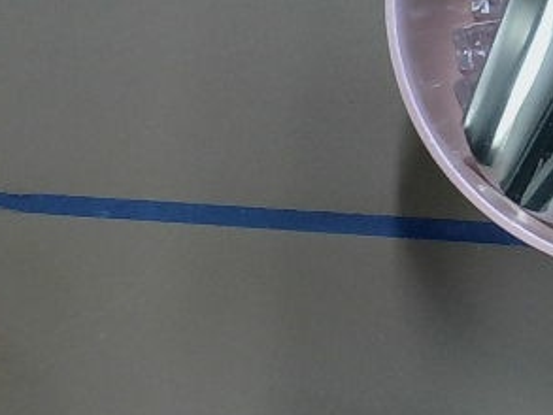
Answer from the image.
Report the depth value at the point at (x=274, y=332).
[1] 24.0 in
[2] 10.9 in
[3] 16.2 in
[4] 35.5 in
3
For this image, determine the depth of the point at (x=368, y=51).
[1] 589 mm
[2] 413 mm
2
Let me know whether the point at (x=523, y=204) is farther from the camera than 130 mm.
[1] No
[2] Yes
2
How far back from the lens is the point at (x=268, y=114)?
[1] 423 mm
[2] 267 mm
1
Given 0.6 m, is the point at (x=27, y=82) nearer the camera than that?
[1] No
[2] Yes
2
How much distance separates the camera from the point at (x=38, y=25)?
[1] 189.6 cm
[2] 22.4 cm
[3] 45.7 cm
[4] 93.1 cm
3
